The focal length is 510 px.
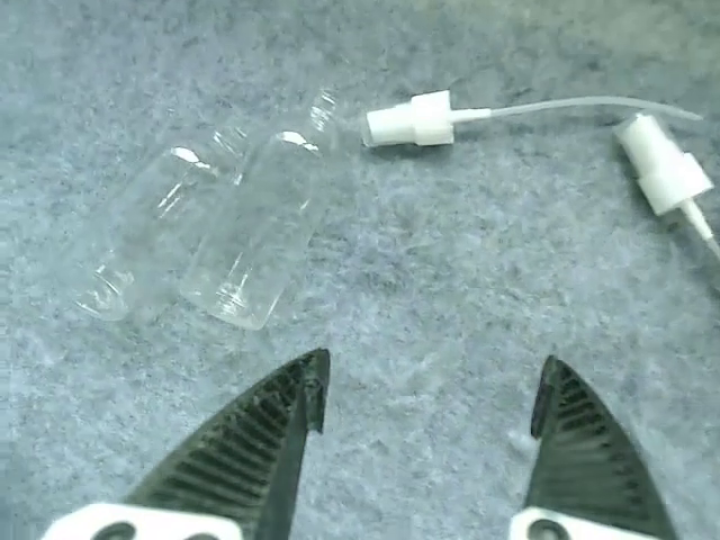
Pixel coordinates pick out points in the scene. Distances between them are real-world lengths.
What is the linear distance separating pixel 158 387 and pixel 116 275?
64mm

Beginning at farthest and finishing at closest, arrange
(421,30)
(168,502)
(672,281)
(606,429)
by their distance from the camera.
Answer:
(421,30)
(672,281)
(606,429)
(168,502)

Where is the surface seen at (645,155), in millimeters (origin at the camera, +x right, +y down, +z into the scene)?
(113, -48, 211)

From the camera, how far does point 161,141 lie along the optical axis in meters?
0.27

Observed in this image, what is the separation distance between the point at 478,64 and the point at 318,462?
0.20 m

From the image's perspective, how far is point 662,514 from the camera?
0.263 feet

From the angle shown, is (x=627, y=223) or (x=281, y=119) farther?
(x=281, y=119)

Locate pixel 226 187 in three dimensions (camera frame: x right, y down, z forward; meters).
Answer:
(-0.075, -0.043, 0.262)

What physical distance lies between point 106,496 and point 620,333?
0.862 ft

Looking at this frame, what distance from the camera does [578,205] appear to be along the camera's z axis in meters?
0.23

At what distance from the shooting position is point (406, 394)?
0.24m

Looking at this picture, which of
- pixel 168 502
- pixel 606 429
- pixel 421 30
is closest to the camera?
pixel 168 502

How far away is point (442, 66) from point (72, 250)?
21.7 centimetres

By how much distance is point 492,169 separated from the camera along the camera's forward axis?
0.779 feet

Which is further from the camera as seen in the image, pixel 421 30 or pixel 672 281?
pixel 421 30

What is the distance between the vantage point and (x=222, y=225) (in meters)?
0.26

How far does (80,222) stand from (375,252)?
0.538 ft

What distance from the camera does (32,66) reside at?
0.29 m

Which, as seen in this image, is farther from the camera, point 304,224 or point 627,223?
point 304,224

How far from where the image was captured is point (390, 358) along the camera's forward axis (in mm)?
240

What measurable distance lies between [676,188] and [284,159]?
0.579 ft

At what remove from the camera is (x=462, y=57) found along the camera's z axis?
245 mm

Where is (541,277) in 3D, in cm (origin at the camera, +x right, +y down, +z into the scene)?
(7.6, 0.3, 22.9)
